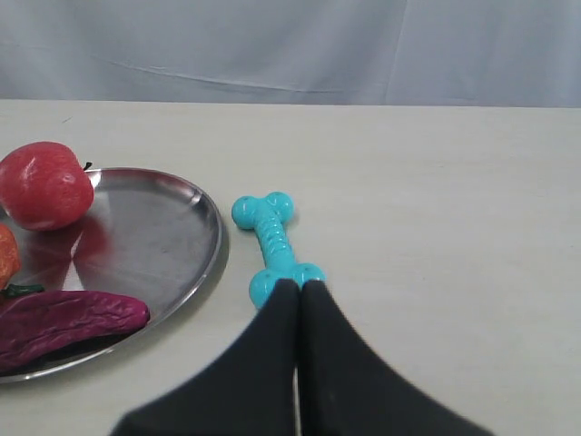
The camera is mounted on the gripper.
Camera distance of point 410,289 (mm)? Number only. 362
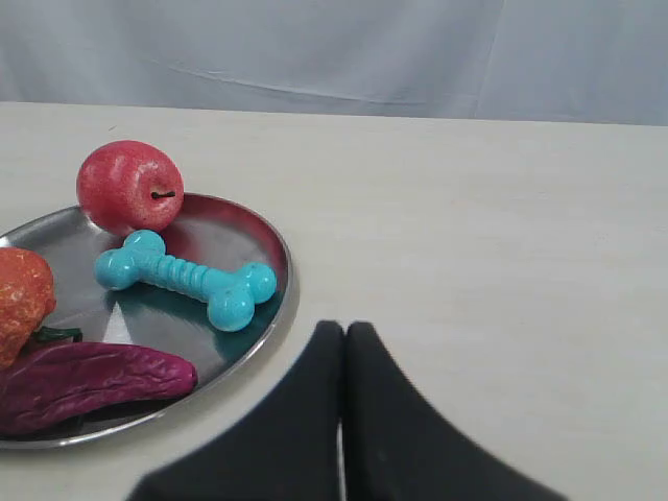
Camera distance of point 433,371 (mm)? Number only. 332
